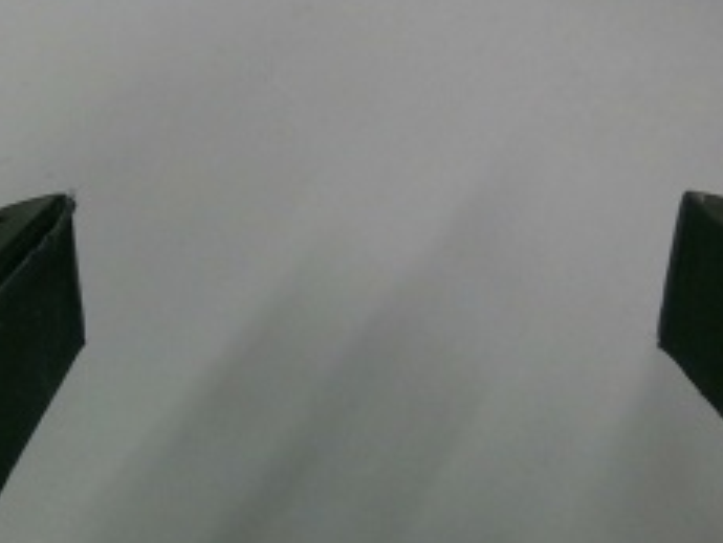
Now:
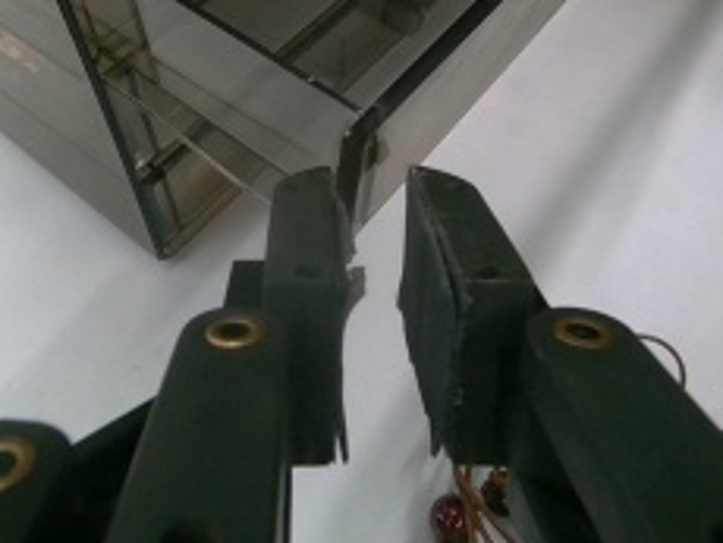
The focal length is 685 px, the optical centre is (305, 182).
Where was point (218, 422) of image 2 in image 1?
on the gripper
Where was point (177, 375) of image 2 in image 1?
on the gripper
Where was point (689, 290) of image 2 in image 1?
out of view
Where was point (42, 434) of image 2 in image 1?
on the gripper
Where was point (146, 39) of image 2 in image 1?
out of view
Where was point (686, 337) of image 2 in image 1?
out of view
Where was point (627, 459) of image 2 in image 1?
on the gripper
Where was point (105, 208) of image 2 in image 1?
out of view
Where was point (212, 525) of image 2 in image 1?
on the gripper
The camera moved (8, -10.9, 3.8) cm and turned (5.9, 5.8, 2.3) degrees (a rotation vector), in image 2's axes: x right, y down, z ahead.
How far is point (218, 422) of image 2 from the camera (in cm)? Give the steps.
Match in image 1: it moves with the camera, so can't triangulate
Estimated depth ~ 5.8 cm
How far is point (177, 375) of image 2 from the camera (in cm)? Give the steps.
Match in image 1: it moves with the camera, so can't triangulate
Estimated depth ~ 6.4 cm
